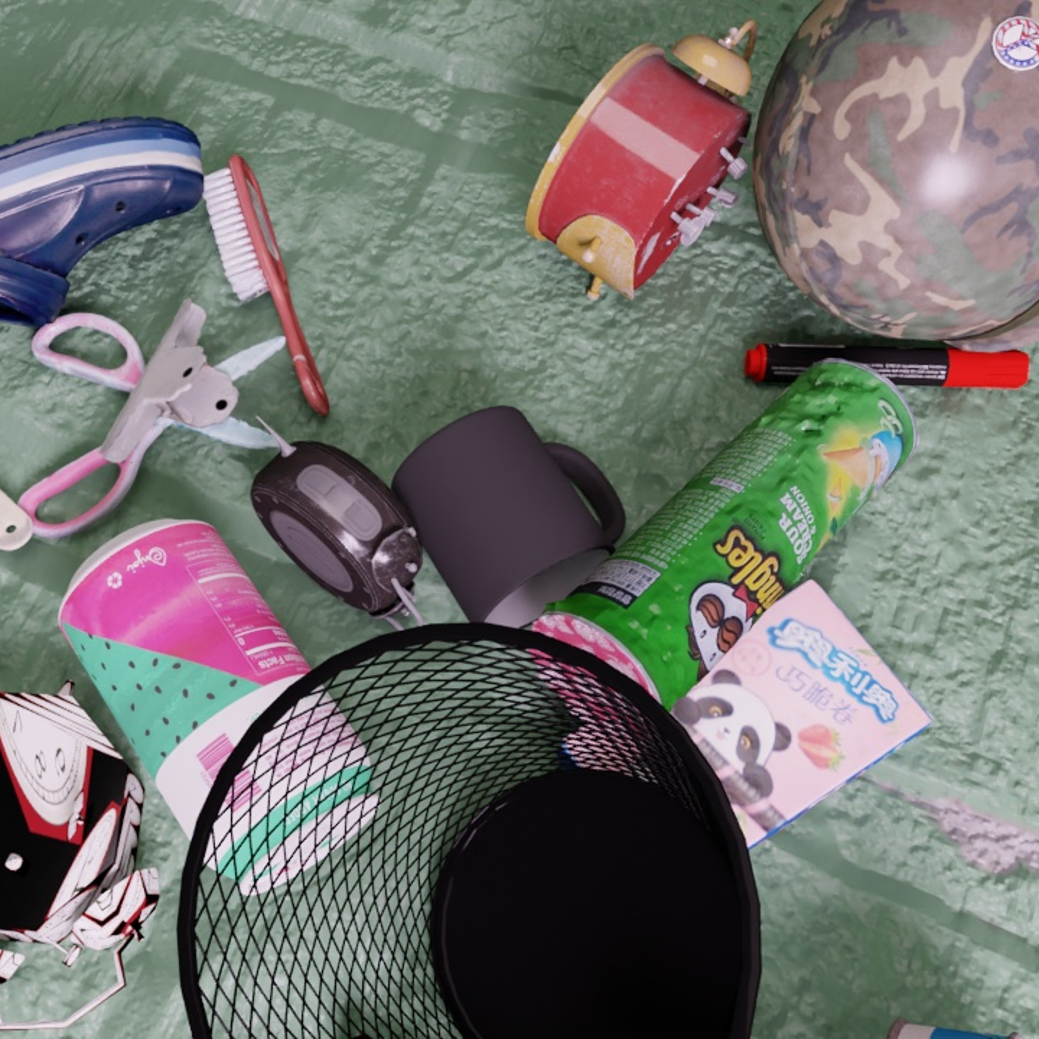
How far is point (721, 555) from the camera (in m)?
0.594
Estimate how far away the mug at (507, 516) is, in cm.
66.4
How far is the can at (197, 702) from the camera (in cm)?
61.7
